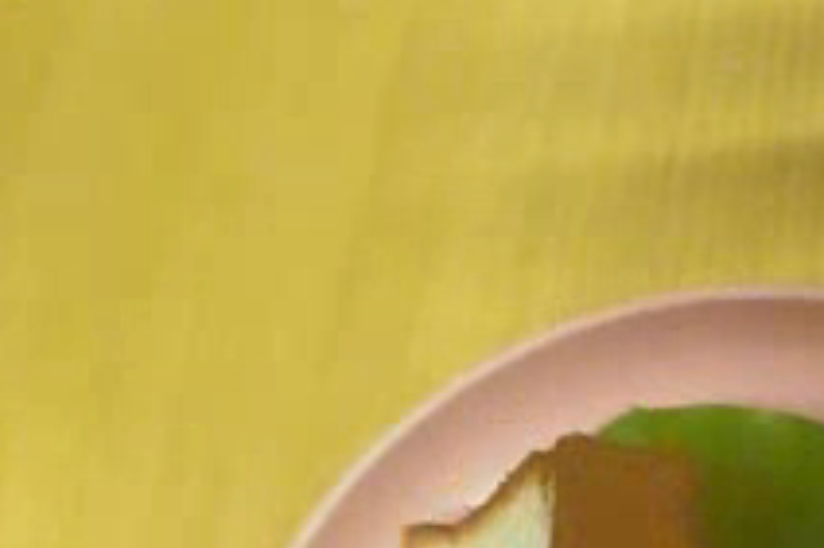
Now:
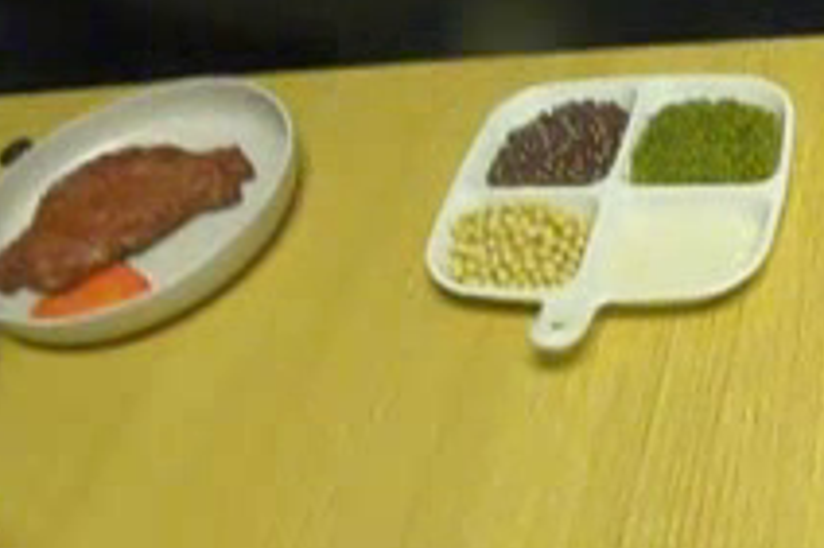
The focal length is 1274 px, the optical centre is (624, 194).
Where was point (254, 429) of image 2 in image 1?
[207, 29]
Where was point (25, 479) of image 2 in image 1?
out of view
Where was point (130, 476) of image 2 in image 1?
[69, 120]
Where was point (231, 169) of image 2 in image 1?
out of view
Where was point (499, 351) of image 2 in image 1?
out of view
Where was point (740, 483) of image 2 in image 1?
out of view
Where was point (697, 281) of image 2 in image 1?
out of view
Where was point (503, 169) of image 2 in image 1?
out of view
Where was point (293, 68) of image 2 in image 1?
out of view
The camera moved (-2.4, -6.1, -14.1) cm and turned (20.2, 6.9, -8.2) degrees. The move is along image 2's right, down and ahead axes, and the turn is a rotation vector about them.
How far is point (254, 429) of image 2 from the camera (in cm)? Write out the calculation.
In image 1: (207, 29)
Lens distortion: too large to triangulate
Depth by eye ≈ 52.0 cm
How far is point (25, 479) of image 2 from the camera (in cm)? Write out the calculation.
In image 1: out of view, so can't triangulate
Depth by eye ≈ 51.6 cm
